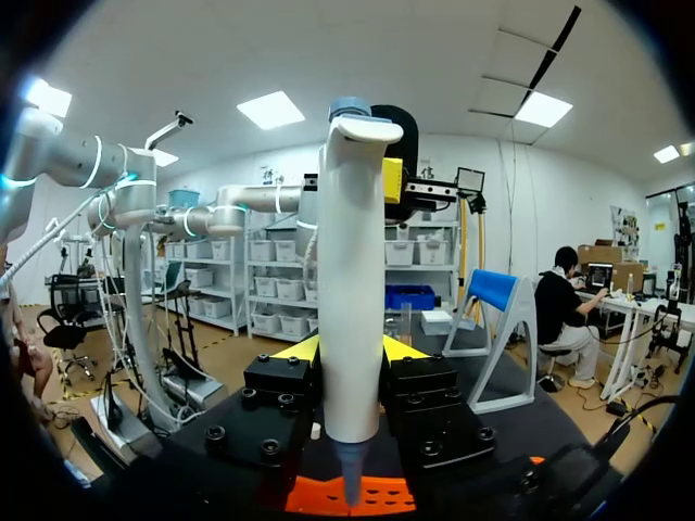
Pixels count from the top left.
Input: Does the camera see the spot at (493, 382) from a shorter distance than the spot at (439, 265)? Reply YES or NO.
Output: YES
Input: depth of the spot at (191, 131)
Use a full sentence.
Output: From the lens, the spot at (191, 131) is about 2.21 m away.
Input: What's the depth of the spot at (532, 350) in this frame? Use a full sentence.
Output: Along the camera's viewing axis, the spot at (532, 350) is 0.30 m out.
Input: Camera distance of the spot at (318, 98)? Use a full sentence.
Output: In camera coordinates, the spot at (318, 98) has a depth of 1.98 m.
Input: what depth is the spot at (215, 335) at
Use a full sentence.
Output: In camera coordinates, the spot at (215, 335) has a depth of 2.43 m.
